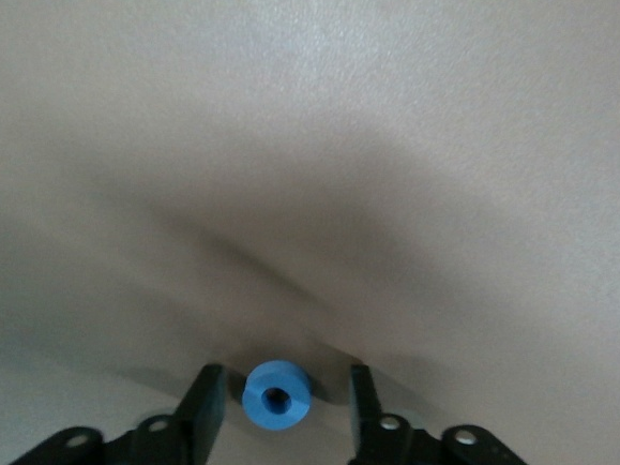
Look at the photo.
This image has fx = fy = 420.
Assess if point (50, 173) is at a larger distance from the camera than point (603, 403). (Y/N)
Answer:
N
Say which is more distant from the camera: point (137, 317) or point (368, 406).
Answer:
point (137, 317)
i need the depth for point (489, 358)
Measure in metres. Digits only.
Answer:
0.154
